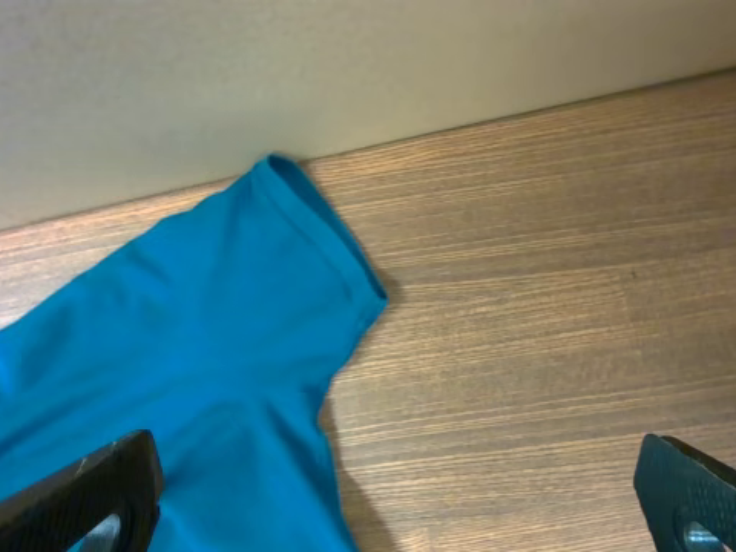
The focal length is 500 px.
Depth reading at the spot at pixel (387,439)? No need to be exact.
0.35 metres
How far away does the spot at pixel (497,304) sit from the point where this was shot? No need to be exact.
0.36 metres
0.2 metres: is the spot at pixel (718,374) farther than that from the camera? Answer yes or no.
yes
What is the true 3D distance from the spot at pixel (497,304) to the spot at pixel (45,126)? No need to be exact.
0.31 metres
